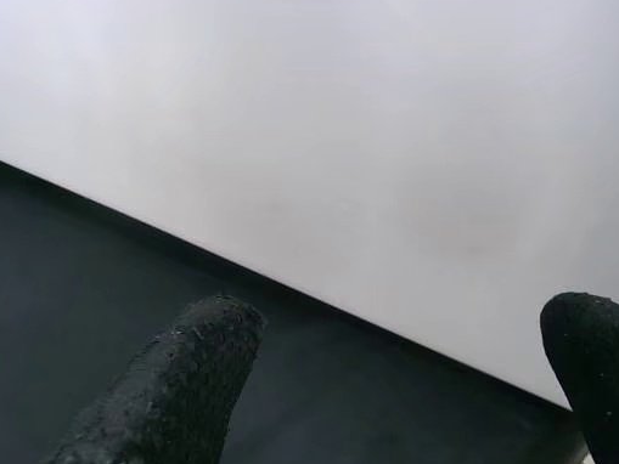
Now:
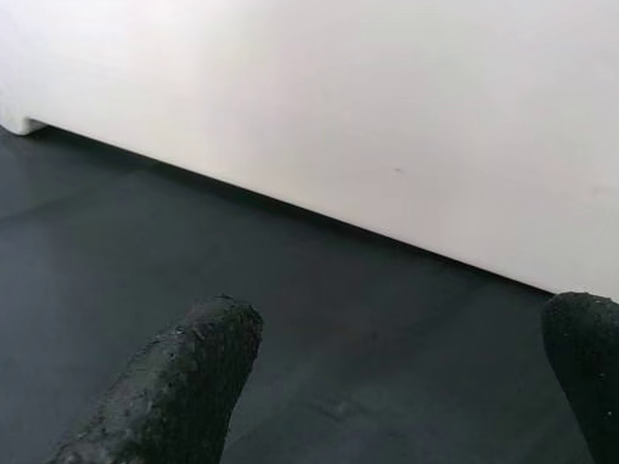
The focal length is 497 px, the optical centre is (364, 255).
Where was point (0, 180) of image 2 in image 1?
out of view
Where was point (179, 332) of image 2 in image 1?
on the gripper
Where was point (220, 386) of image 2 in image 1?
on the gripper
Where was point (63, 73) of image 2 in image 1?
out of view
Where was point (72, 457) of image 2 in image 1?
on the gripper
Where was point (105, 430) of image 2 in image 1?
on the gripper
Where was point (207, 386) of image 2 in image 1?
on the gripper
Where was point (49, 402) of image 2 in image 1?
out of view
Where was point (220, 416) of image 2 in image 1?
on the gripper
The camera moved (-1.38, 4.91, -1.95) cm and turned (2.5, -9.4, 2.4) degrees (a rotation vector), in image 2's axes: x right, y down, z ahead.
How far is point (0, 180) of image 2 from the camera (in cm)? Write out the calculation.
In image 1: out of view, so can't triangulate
Estimated depth ≈ 34.7 cm
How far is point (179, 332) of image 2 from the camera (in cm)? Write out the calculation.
In image 1: it moves with the camera, so can't triangulate
Estimated depth ≈ 7.9 cm
